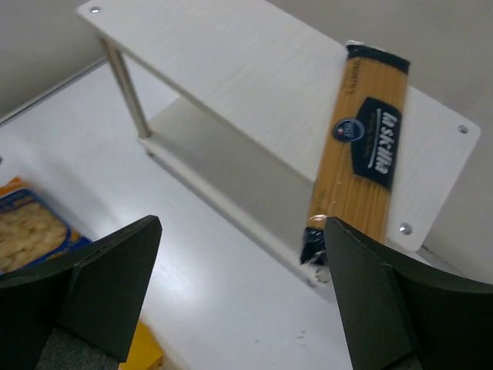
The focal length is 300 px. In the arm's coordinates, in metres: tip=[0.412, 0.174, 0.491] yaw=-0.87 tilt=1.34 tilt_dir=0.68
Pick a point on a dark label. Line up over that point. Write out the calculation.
Dark label: pixel (373, 153)
Where the gripper would land: (228, 305)
Offset right in the picture ≈ 0.127 m
Offset up in the picture ≈ 0.102 m
Picture right, in the arm's axes = (cos(yaw), sin(yaw)) = (cos(-0.87), sin(-0.87)) = (0.645, -0.764)
Picture up, in the arm's axes = (-sin(yaw), cos(yaw)) = (0.764, 0.645)
Move = offset right × picture right + offset up × picture up = 0.127 × (0.645, -0.764) + 0.102 × (0.764, 0.645) = (0.160, -0.031) m
Goal = tip + move = (0.412, 0.174) + (0.160, -0.031) = (0.572, 0.143) m
Length of the move = √(0.160² + (-0.031)²) = 0.163 m
Lined up already (within 0.02 m)? 0.163 ≥ 0.02, so no
